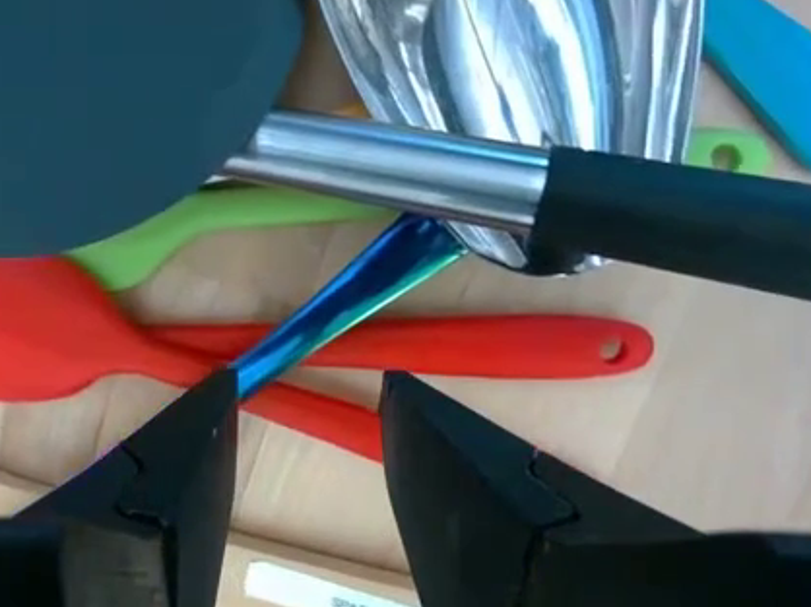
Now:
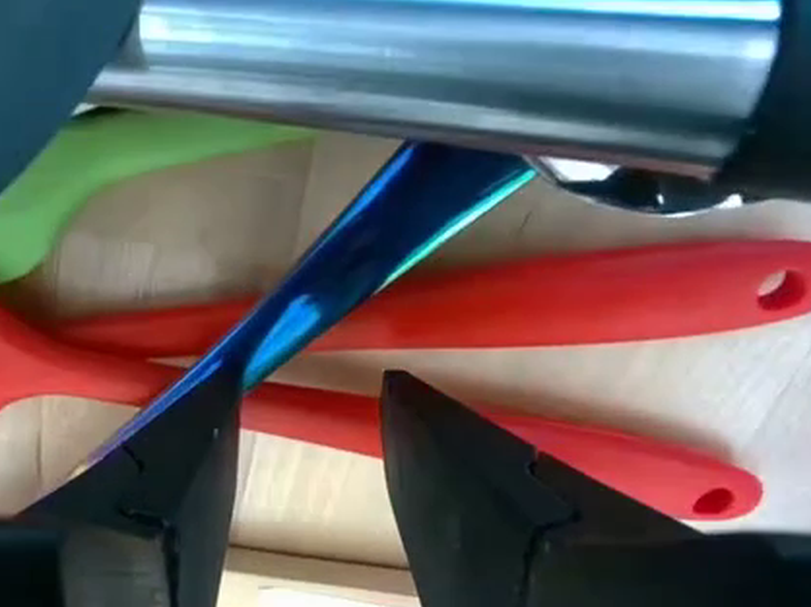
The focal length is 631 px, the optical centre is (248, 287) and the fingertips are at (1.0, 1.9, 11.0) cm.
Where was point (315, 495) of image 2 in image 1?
[303, 486]
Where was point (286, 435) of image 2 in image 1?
[291, 427]
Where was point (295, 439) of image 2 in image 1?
[298, 431]
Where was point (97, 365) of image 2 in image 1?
[165, 355]
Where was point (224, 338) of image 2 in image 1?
[253, 348]
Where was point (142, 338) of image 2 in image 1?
[198, 342]
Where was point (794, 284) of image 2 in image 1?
[624, 350]
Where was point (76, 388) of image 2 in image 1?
[146, 372]
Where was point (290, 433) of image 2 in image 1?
[293, 426]
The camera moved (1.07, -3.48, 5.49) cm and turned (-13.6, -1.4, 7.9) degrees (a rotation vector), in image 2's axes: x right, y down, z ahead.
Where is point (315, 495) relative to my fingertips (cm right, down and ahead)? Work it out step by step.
In image 1: (303, 486)
Lens distortion: small
With the camera's turn undone = (303, 486) rotated by (13.6, 1.4, -7.9) degrees = (332, 321)
Shift in y = 321 - 495 = -174 px
Pixels from centre = 321 - 287 = 34 px
Depth = (focal length * move down - pixels from centre * move ahead) / shift = (631 * (-3.48) - 34 * 5.49) / (-174) = (-2195.88 - 186.66) / (-174) = -2382.54 / (-174) = 13.7 cm
Right of the camera = (x - centre x) * depth / focal length = (315 - 248) * 13.7 / 631 = 1.5 cm
Down from the camera = (y - centre y) * depth / focal length = (495 - 287) * 13.7 / 631 = 4.5 cm
From the fingertips = (right, down, depth) - fingertips = (1.5, 4.5, 13.7) - (1.0, 1.9, 11.0) = (0.5, 2.6, 2.7) cm
Is that point where the fingertips would close? no
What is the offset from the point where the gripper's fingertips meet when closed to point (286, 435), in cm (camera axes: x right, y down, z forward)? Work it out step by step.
In image 1: (291, 427)
Lens distortion: small
With the camera's turn undone = (291, 427) rotated by (13.6, 1.4, -7.9) degrees = (314, 267)
Shift in y = 267 - 435 = -168 px
Pixels from centre = 267 - 287 = -20 px
Depth = (focal length * move down - pixels from centre * move ahead) / shift = (631 * (-3.48) - (-20) * 5.49) / (-168) = (-2195.88 - (-109.8)) / (-168) = -2086.08 / (-168) = 12.4 cm
Right of the camera = (x - centre x) * depth / focal length = (286 - 248) * 12.4 / 631 = 0.7 cm
Down from the camera = (y - centre y) * depth / focal length = (435 - 287) * 12.4 / 631 = 2.9 cm
From the fingertips = (right, down, depth) - fingertips = (0.7, 2.9, 12.4) - (1.0, 1.9, 11.0) = (-0.3, 1.0, 1.4) cm
Is that point where the fingertips would close? maybe
